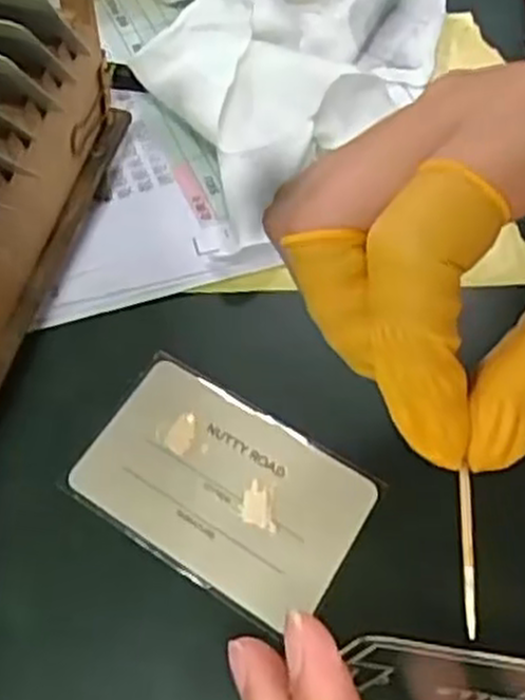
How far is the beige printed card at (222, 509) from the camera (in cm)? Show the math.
Opposite edges: (108, 421), (339, 569)
Actual span ~ 8.7 cm
Apparent span = sqrt((339 - 108)**2 + (569 - 421)**2) = 274 px
Focal length ~ 810 px
Depth = focal length * actual span / apparent span = 810 * 8.7 / 274 = 25.7 cm
